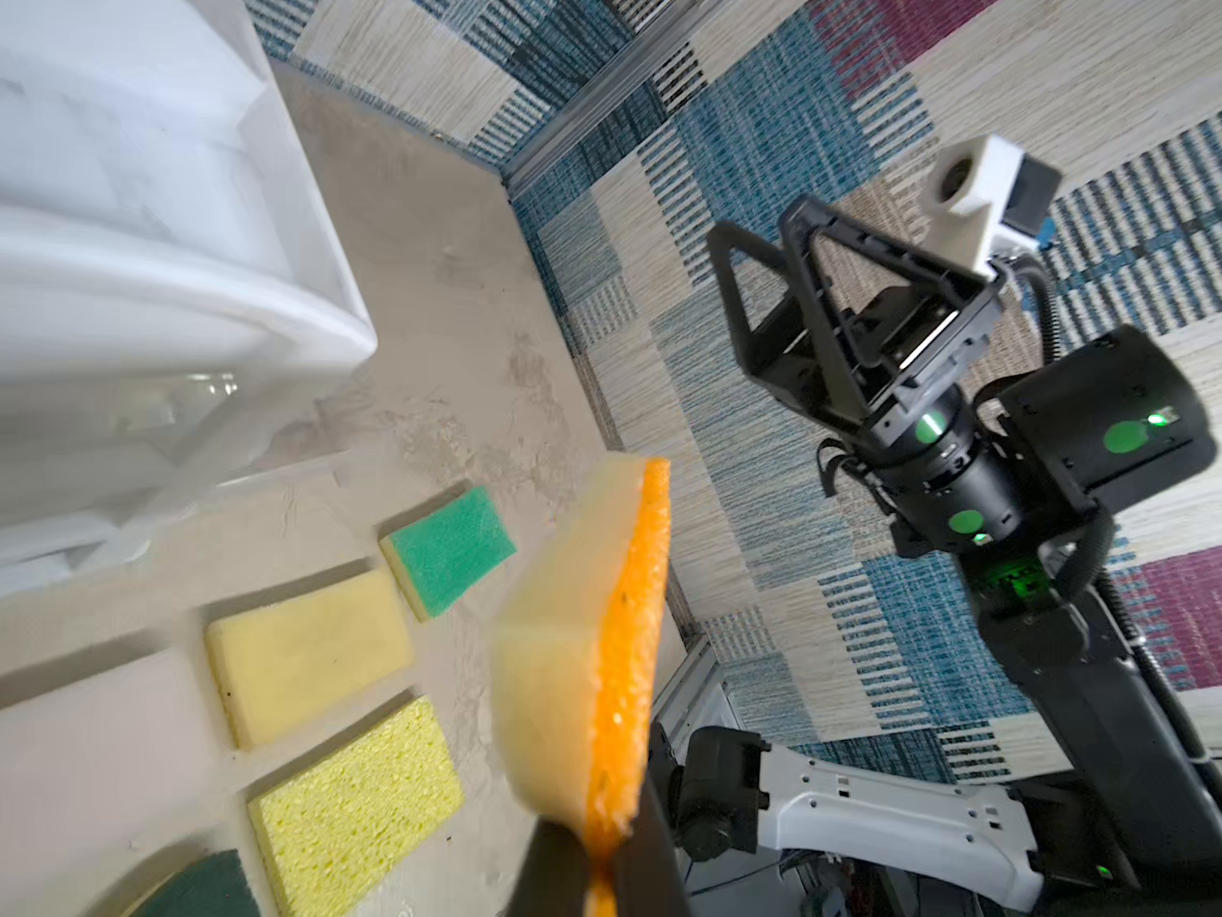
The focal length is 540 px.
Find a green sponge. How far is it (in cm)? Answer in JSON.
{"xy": [449, 549], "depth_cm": 45.3}
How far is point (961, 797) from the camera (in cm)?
41.9
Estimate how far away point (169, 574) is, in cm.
30.5
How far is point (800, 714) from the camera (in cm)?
77.8
